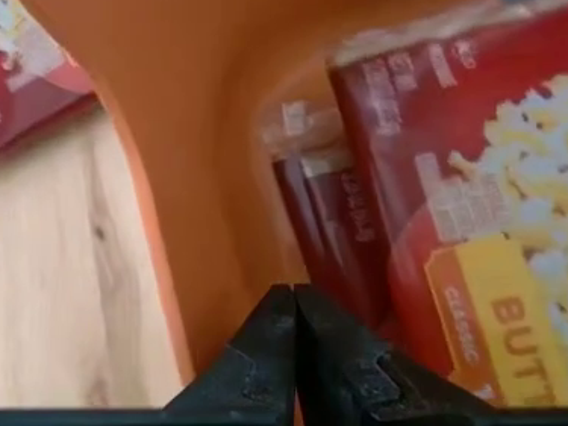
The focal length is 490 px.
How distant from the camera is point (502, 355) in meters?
0.12

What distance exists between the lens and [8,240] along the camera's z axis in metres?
0.16

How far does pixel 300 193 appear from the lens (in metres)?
0.14

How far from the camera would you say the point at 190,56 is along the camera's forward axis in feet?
0.38

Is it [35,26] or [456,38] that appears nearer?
[456,38]

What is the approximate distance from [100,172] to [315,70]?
0.08 m

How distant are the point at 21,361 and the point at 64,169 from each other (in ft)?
0.22

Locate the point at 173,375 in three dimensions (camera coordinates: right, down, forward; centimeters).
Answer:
(-3.6, 5.3, 15.5)

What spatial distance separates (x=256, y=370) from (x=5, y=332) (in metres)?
0.13

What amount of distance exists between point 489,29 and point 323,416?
106 millimetres

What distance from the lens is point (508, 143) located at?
0.12 meters

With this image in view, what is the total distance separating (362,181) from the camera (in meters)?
0.13

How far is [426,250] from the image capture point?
12.2 cm

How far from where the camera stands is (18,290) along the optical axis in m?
0.16

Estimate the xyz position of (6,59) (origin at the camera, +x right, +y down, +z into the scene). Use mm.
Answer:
(-90, -50, 154)

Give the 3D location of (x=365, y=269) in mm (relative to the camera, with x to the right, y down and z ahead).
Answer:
(21, 15, 131)

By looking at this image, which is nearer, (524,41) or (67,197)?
(524,41)

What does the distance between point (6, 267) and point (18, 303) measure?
0.043ft

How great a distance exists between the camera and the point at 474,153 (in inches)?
4.89

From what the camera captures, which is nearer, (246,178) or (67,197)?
(246,178)

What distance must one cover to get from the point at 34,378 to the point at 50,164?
0.07 m
